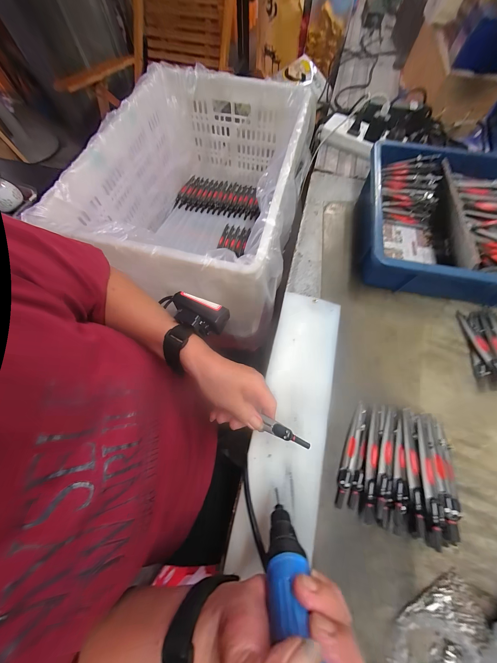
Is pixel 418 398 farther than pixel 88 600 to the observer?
Yes

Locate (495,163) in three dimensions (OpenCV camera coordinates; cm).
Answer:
(45.0, -30.5, 39.9)

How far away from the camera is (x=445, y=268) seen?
306 millimetres

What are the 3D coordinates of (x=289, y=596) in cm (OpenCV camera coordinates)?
(2.7, 17.7, 14.7)

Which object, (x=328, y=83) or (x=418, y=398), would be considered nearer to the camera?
(x=418, y=398)

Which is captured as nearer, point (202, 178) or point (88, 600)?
point (88, 600)

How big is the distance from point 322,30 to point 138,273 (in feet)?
3.239

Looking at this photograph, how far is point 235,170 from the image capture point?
0.638 meters

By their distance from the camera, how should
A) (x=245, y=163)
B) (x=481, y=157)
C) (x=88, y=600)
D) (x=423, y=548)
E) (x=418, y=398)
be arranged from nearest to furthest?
(x=88, y=600), (x=423, y=548), (x=418, y=398), (x=481, y=157), (x=245, y=163)

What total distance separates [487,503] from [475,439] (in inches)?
2.89

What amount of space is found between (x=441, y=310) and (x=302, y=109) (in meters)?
0.450

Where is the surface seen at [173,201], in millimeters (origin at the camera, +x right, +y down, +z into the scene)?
(-204, -357, 600)

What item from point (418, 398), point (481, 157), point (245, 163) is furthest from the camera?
point (245, 163)

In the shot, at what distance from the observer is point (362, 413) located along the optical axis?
0.993 ft

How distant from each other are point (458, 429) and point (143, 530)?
40.8 cm

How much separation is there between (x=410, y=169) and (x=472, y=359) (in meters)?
0.354

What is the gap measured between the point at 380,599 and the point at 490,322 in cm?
40.5

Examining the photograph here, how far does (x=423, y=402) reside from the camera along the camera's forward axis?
1.027 ft

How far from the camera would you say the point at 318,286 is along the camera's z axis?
39.0 cm

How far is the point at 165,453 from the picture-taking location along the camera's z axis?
0.255 m

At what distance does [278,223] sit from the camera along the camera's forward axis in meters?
0.314

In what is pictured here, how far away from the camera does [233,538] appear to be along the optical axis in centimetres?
24.8

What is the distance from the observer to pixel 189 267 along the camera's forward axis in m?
0.301
